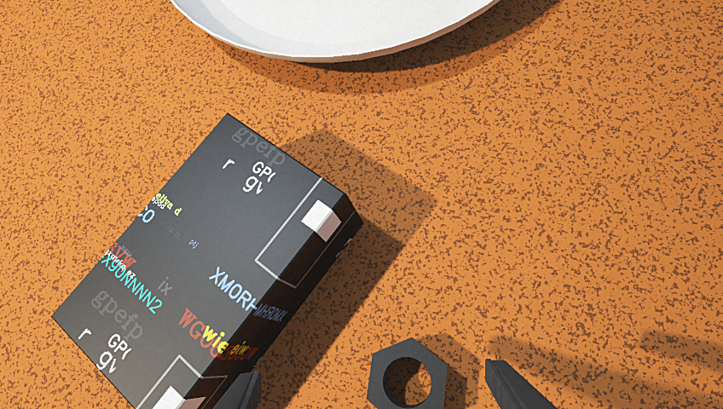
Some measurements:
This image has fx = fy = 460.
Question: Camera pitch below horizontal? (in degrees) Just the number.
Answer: 69

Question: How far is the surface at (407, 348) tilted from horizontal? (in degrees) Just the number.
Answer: 0

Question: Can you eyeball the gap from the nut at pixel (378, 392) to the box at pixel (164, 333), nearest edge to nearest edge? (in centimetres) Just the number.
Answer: 4.4

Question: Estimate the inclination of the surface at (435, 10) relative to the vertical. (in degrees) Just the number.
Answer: 90

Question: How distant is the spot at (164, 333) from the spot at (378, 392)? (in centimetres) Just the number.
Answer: 9.1

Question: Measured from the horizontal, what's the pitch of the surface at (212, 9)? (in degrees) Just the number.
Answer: 27

